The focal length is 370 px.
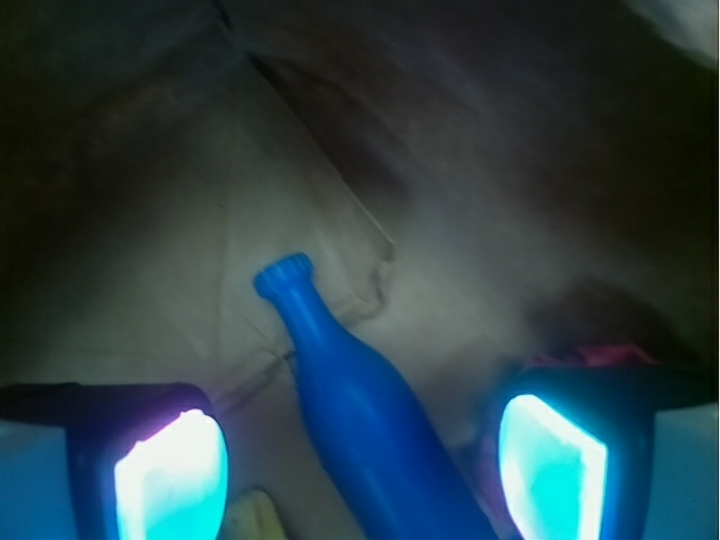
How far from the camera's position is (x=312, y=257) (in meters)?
0.124

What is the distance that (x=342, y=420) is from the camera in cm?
9.7

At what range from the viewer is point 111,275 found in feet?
0.404

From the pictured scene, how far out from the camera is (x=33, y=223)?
0.394 ft

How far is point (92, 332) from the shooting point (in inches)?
4.75

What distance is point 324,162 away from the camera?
0.125 metres

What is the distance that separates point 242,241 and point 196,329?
1.31 inches

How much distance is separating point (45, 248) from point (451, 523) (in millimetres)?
152

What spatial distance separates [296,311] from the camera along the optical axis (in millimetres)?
107

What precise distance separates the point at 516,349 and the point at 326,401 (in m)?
0.067

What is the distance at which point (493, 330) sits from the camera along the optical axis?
0.124 metres

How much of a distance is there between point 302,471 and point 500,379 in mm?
72

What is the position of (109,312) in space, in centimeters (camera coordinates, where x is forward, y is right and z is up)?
(12.2, -7.9, -1.3)

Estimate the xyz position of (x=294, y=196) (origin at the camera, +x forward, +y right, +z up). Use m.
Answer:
(0.124, -0.016, 0.026)

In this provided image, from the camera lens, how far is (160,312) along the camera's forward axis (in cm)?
12.3

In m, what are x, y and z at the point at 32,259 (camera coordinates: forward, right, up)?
(0.121, -0.107, 0.005)

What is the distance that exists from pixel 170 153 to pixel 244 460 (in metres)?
0.105
